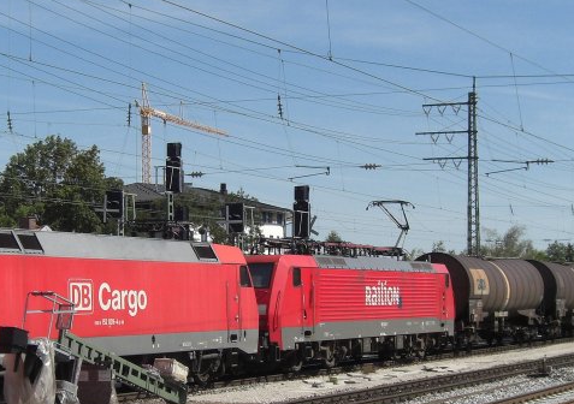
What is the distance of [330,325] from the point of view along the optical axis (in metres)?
29.2

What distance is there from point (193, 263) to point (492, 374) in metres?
9.46

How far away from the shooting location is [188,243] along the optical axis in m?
24.4

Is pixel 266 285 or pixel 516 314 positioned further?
pixel 516 314

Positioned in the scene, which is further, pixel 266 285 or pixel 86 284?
pixel 266 285

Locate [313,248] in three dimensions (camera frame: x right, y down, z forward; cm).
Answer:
(76, 134, 3018)

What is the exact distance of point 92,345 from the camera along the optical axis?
1953cm

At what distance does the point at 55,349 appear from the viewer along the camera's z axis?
1789 cm

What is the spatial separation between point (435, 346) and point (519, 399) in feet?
48.9

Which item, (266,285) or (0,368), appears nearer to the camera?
(0,368)

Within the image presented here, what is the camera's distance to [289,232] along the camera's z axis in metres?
75.5

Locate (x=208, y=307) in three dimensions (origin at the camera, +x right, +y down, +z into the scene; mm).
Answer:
(-1820, 2454, 24443)

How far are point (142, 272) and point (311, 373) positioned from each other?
29.5ft

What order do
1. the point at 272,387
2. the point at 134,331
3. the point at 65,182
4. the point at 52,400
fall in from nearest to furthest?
the point at 52,400 < the point at 134,331 < the point at 272,387 < the point at 65,182

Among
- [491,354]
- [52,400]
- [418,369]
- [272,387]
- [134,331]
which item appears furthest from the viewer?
[491,354]

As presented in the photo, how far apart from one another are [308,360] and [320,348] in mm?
926

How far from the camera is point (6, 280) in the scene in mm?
18610

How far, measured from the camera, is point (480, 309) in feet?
123

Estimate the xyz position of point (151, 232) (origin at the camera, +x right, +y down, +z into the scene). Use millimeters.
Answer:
(-3836, 872, 29644)

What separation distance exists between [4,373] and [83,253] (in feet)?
11.0

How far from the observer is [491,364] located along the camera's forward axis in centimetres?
3301

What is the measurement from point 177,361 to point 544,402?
809 centimetres

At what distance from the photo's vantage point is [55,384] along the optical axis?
717 inches
